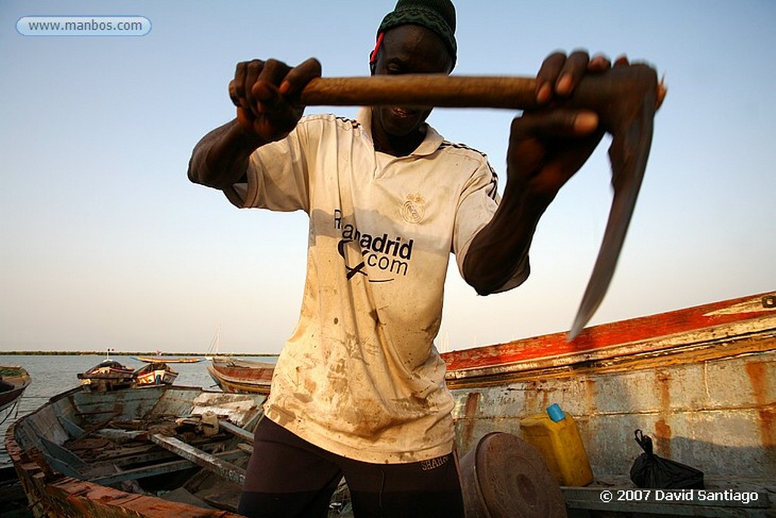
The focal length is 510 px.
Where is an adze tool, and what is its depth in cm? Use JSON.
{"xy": [595, 95], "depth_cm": 75.0}
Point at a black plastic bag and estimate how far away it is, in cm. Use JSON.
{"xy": [661, 470], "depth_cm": 186.6}
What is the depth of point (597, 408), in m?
2.458
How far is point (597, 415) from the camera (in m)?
2.433
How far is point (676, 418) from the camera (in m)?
2.216
